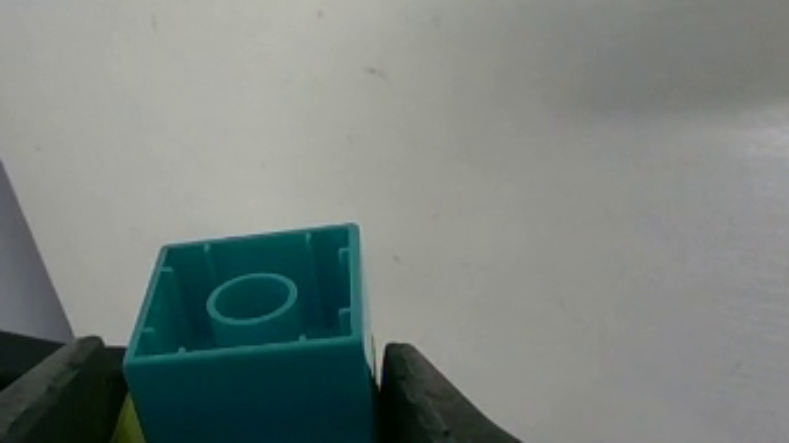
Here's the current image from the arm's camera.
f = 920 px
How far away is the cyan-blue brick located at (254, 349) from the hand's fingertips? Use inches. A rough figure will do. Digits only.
1
